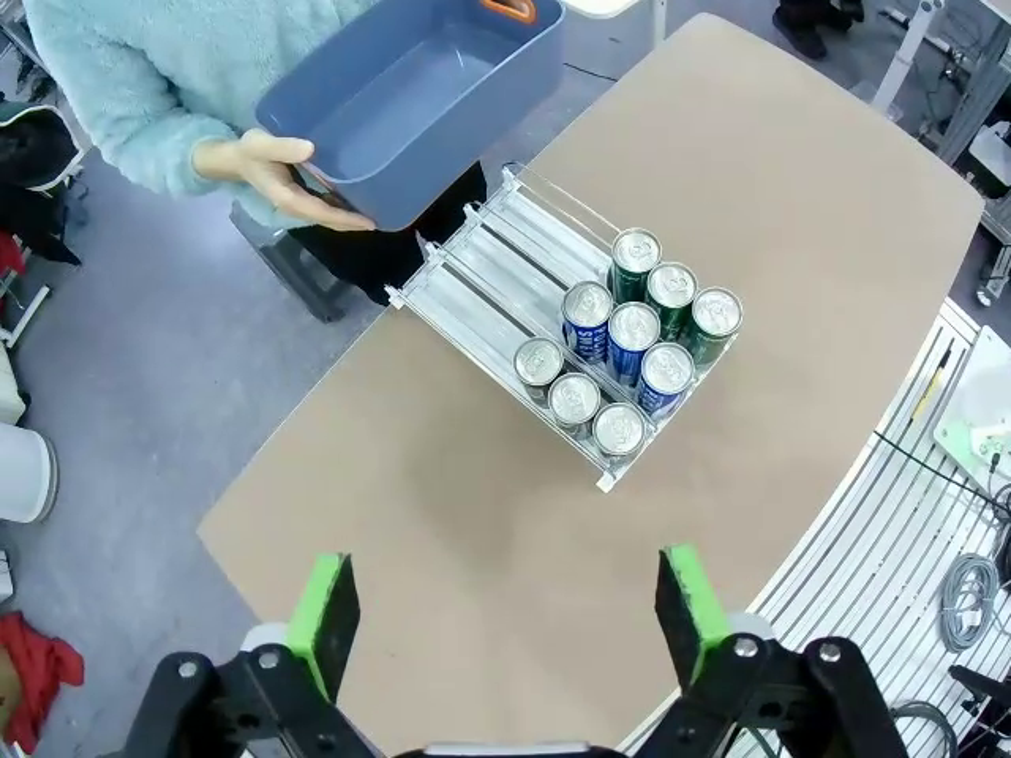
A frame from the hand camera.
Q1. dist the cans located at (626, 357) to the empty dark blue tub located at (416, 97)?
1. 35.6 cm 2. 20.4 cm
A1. 1

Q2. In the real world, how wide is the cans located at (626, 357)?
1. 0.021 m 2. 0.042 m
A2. 2

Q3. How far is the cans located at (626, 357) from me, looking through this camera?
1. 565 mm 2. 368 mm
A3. 1

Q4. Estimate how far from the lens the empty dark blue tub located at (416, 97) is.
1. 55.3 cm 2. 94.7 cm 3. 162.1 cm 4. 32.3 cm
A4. 1

